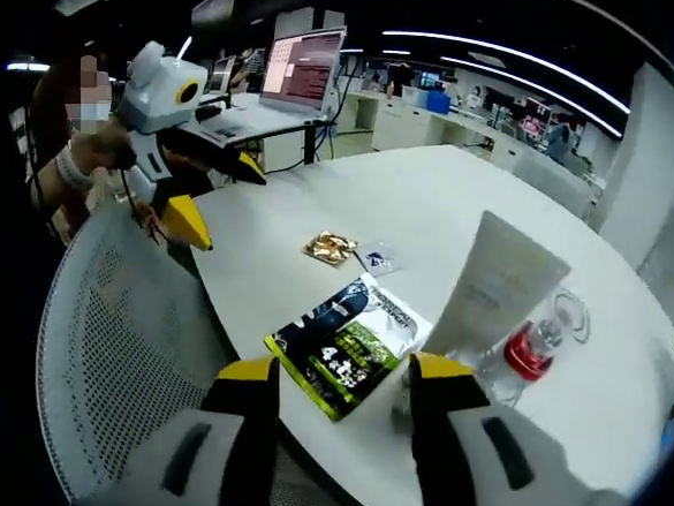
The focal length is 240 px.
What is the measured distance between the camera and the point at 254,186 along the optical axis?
0.501 metres

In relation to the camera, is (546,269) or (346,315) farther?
(346,315)

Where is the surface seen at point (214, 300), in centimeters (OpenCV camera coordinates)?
(-15.3, 5.9, 27.2)

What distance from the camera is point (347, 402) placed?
19.6 centimetres

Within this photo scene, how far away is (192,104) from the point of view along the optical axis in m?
0.173

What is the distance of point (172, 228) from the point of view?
155 mm

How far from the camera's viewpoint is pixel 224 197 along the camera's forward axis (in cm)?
45.9

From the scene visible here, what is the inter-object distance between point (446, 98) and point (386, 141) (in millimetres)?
960

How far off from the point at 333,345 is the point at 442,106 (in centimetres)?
298.5

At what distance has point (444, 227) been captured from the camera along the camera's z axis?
0.435m

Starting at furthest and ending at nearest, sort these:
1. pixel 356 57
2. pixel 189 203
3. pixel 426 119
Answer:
pixel 356 57
pixel 426 119
pixel 189 203

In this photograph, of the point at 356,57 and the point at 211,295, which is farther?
the point at 356,57

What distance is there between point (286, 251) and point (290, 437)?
0.249 meters

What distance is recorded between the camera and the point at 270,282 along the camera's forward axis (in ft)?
0.994

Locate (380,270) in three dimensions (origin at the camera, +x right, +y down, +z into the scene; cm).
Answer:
(6.1, 2.4, 33.6)

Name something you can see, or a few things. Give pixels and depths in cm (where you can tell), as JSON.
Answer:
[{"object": "laptop", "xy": [302, 72], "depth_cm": 49.7}, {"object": "tube", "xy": [498, 282], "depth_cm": 11.3}, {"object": "pouch", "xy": [348, 342], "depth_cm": 24.5}, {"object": "white mesh chair", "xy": [118, 342]}]

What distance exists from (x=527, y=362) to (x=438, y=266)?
0.256 m

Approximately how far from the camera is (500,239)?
0.106m
